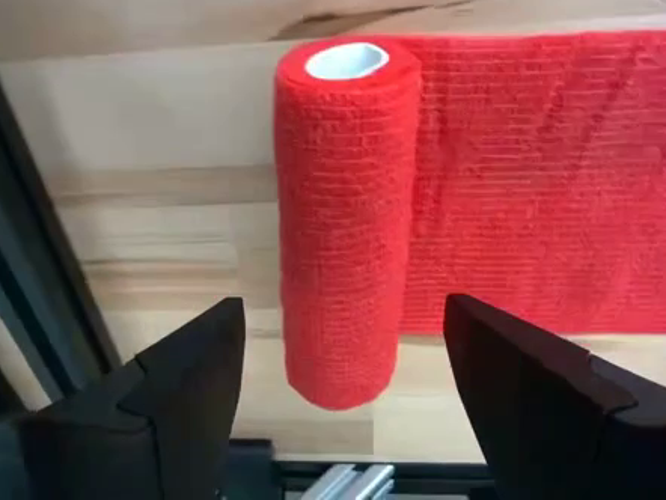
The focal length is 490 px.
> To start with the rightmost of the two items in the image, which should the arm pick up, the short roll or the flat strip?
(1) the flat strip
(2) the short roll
(1)
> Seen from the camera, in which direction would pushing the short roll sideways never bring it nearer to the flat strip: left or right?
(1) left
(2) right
(1)
